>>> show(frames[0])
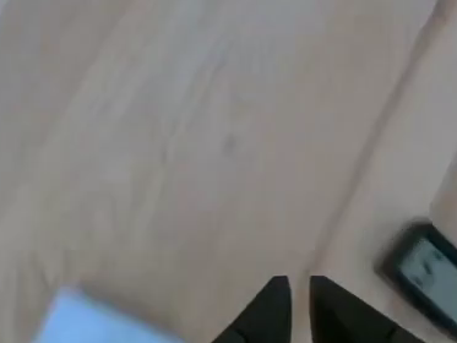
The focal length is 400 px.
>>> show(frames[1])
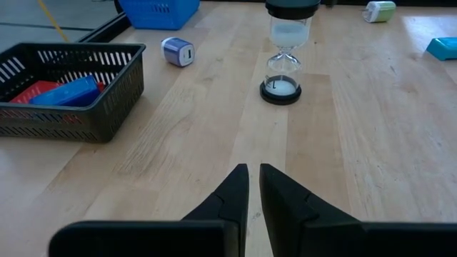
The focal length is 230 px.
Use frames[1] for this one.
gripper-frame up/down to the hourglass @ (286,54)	0.049 m up.
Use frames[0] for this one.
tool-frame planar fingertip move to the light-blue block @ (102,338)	0.077 m left / 0.050 m down.
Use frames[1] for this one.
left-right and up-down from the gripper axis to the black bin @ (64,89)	0.176 m left / 0.016 m up.
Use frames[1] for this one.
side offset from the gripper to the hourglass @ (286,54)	0.046 m right.
